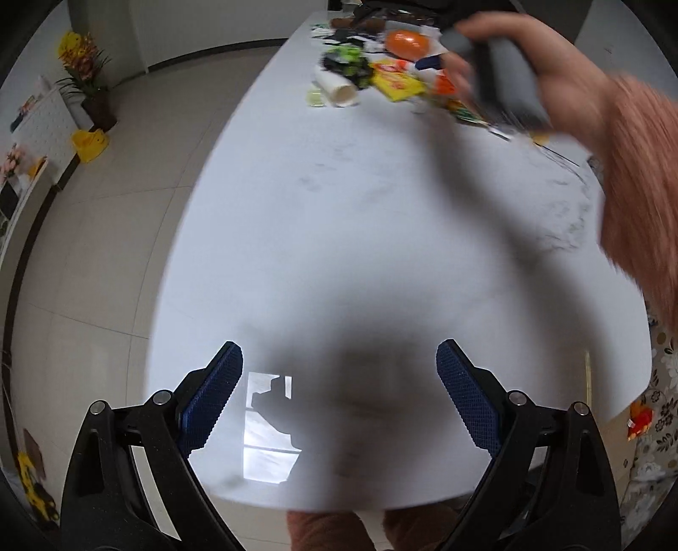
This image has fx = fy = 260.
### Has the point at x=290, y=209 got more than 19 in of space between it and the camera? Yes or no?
no

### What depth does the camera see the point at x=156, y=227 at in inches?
40.4 in

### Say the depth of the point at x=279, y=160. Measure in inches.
10.2 in

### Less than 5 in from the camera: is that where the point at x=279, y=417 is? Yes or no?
no

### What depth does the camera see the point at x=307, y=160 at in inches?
10.3 in

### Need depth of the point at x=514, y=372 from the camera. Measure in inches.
7.4 in

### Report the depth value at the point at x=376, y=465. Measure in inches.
6.0 in

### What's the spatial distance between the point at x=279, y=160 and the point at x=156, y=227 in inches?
44.7 in

